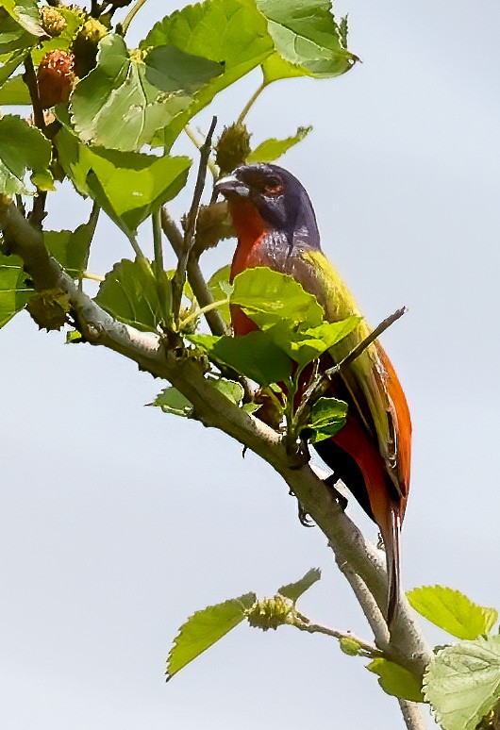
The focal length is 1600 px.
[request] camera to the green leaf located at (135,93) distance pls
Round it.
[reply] Roughly 16 inches from the viewpoint.
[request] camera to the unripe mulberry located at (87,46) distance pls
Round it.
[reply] Roughly 17 inches from the viewpoint.
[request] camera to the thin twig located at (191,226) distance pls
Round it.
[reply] Roughly 17 inches from the viewpoint.
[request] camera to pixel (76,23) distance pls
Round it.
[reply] Roughly 17 inches from the viewpoint.
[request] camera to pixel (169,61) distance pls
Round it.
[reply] Roughly 16 inches from the viewpoint.
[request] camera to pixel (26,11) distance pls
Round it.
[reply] Roughly 16 inches from the viewpoint.
